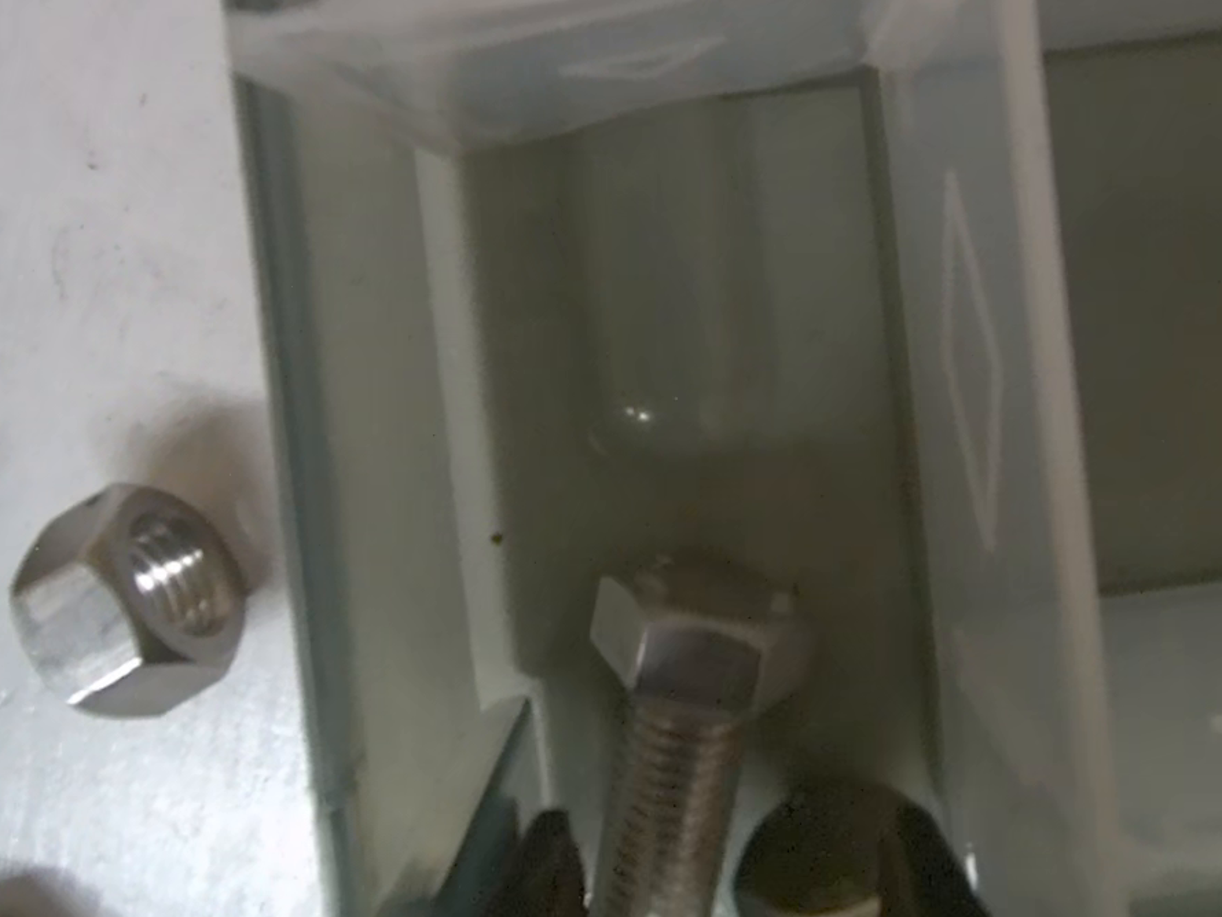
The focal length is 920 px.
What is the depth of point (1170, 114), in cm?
12.8
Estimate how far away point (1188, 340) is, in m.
0.129
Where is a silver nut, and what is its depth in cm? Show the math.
Position in the image: (127, 589)
Endpoints: (72, 510), (185, 699)
Size in the image = √((185 − 72)² + (699 − 510)²) = 220 px
Actual size ≈ 2.5 cm
Distance from the camera = focal length × actual size / size in the image = 920 × 2.5 / 220 = 10.5 cm
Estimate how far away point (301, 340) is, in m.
0.081
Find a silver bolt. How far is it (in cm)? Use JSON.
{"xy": [704, 641], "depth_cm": 10.5}
